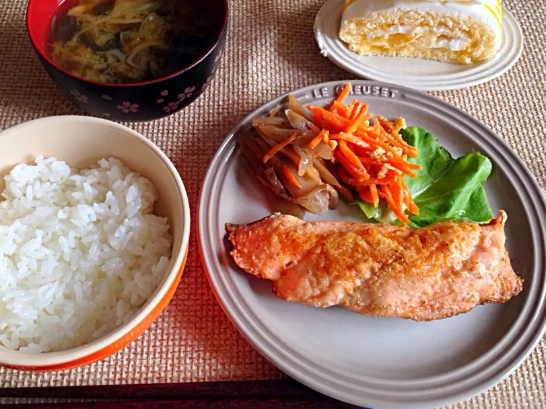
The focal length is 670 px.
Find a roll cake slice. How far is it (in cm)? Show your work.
Pixel: (425, 7)
Opposite edges: (343, 9), (500, 4)
Span in pixels = √((500 − 343)² + (9 − 4)²) = 157 px
Actual span ≈ 10.9 cm
Distance from the camera = focal length × actual span / span in pixels = 670 × 10.9 / 157 = 46.5 cm
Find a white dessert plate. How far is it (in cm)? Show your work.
Pixel: (413, 67)
Opposite edges: (318, 43), (509, 67)
Span in pixels = √((509 − 318)² + (67 − 43)²) = 193 px
Actual span ≈ 13.8 cm
Distance from the camera = focal length × actual span / span in pixels = 670 × 13.8 / 193 = 47.9 cm
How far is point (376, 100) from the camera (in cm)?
45.7
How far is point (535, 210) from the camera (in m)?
0.414
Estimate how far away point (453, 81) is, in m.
0.474
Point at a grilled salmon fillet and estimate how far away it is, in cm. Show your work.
Pixel: (379, 266)
Opposite edges: (231, 253), (520, 280)
Span in pixels = √((520 − 231)² + (280 − 253)²) = 290 px
Actual span ≈ 16.4 cm
Distance from the camera = focal length × actual span / span in pixels = 670 × 16.4 / 290 = 37.9 cm
